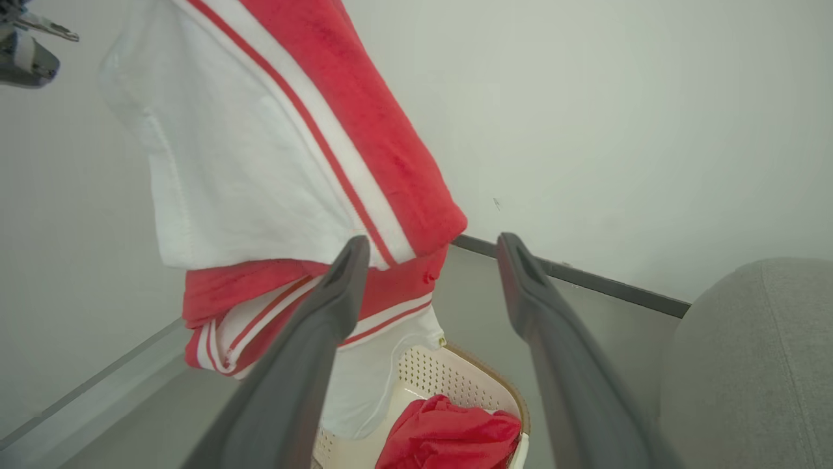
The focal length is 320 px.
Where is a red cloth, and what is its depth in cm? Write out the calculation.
Location: (446, 435)
Endpoints: (390, 431), (520, 431)
Span in the image = 520 − 390 = 130 px
Real span ≈ 17.8 cm
Distance = focal length × real span ÷ span in the image = 320 × 17.8 ÷ 130 = 43.8 cm
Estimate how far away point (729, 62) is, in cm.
48.1
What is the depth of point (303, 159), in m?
0.140
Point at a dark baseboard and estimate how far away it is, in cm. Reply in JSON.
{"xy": [614, 288], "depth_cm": 77.6}
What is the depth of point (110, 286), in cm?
59.9
